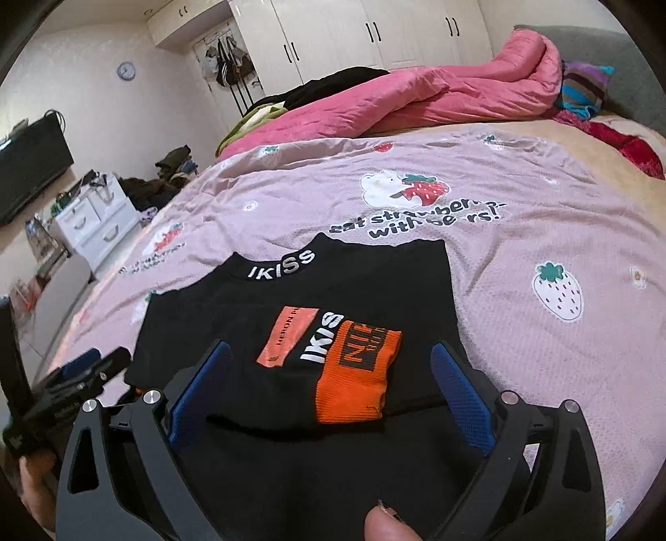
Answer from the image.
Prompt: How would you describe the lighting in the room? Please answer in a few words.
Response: Bright and fairly even.

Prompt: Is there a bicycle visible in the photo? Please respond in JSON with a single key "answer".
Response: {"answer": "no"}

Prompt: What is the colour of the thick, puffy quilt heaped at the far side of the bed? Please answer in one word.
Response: Pink

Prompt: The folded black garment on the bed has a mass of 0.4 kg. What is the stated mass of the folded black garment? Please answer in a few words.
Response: 0.4 kg

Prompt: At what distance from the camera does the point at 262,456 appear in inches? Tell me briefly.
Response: Around 6.0in.

